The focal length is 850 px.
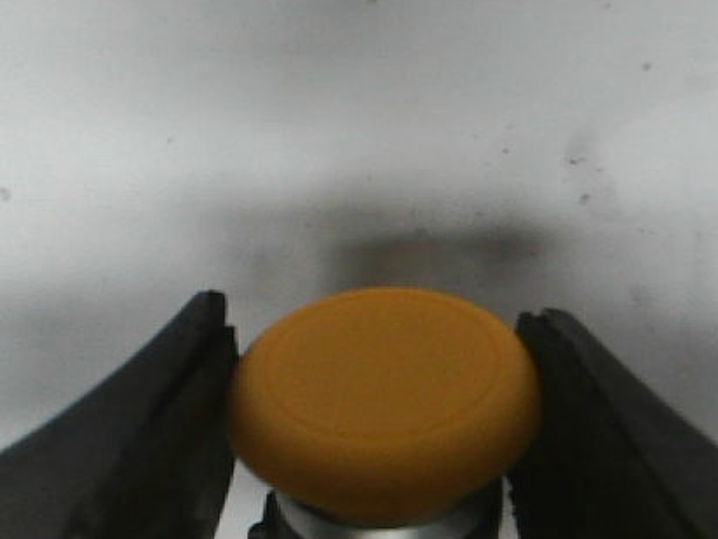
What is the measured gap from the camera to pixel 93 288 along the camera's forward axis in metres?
0.14

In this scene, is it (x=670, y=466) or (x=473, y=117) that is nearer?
(x=670, y=466)

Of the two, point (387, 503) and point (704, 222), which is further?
point (704, 222)

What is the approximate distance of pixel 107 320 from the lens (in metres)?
0.14

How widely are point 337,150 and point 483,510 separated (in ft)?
0.19

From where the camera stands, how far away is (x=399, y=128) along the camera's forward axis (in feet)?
0.43

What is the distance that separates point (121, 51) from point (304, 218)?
3.7 centimetres

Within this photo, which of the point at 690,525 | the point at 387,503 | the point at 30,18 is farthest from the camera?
the point at 30,18

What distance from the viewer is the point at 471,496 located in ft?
0.33

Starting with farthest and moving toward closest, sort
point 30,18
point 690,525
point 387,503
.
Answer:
point 30,18
point 387,503
point 690,525

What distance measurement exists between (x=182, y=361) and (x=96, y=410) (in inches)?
0.51

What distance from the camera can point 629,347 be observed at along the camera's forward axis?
0.14 m

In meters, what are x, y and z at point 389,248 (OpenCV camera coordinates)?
(0.005, -0.003, 0.137)

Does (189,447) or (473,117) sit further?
(473,117)

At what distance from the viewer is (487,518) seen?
10.4 cm

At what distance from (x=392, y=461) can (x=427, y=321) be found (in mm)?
24

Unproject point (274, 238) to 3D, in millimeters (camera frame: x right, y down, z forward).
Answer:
(-13, -5, 136)

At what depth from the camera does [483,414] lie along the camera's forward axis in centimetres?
9.9

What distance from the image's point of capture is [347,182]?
0.436 feet

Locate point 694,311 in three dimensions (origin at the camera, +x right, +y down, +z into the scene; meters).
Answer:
(0.056, 0.007, 0.143)

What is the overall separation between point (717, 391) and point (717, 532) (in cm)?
8.3

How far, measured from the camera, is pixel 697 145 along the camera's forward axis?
0.436ft
